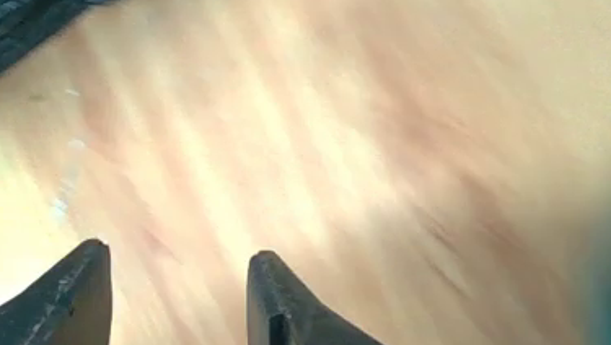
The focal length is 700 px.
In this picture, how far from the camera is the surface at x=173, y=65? 23.6 cm
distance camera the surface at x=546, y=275 21.6 cm
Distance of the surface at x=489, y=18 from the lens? 20.1 cm
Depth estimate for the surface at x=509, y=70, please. 20.3 cm
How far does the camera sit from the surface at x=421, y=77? 21.1 cm
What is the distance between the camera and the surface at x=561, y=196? 20.8 cm
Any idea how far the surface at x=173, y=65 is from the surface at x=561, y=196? 12.7 cm
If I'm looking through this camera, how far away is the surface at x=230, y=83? 23.1 cm
